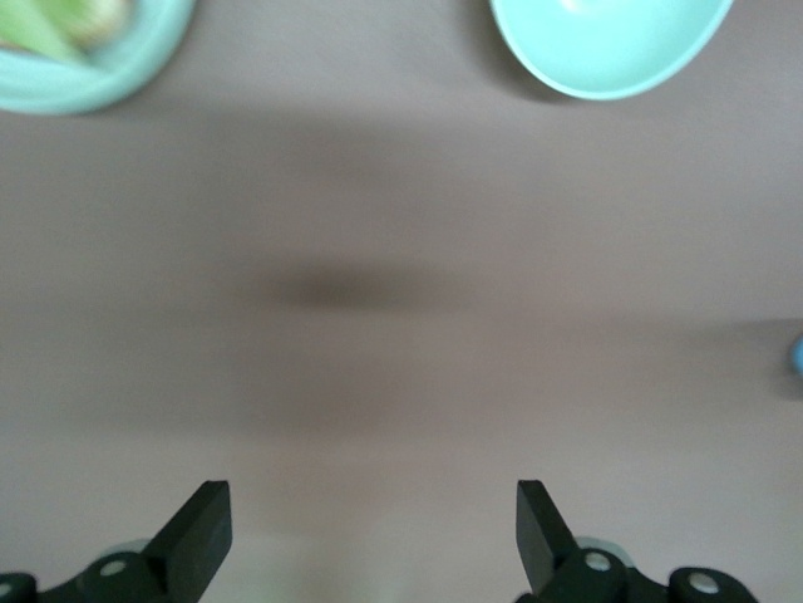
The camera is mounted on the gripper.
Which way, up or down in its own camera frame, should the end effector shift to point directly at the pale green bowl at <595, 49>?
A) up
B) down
A
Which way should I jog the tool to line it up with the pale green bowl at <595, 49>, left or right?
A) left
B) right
B
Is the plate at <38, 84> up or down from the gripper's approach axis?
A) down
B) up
B
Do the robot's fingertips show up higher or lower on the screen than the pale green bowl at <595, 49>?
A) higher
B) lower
B
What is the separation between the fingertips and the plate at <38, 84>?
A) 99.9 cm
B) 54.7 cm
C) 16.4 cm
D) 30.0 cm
D
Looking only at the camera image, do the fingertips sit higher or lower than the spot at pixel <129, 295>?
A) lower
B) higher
A
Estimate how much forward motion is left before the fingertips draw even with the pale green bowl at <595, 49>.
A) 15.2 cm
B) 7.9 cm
A
